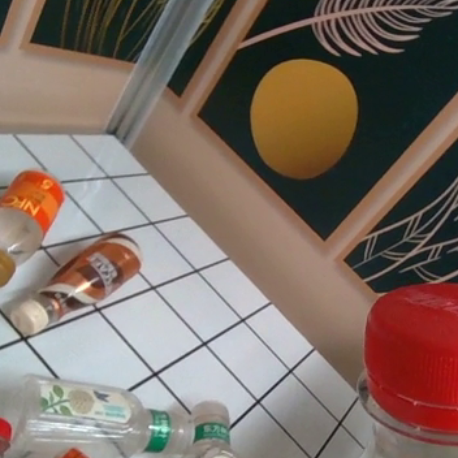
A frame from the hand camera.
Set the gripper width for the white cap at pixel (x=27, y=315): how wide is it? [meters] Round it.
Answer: 0.03 m, roughly.
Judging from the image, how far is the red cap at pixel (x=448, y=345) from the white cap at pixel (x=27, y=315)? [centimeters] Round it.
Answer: About 48 cm apart.
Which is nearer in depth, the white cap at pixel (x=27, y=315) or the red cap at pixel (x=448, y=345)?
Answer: The red cap is closer.
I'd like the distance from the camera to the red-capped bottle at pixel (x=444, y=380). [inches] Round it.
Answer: 3 in.
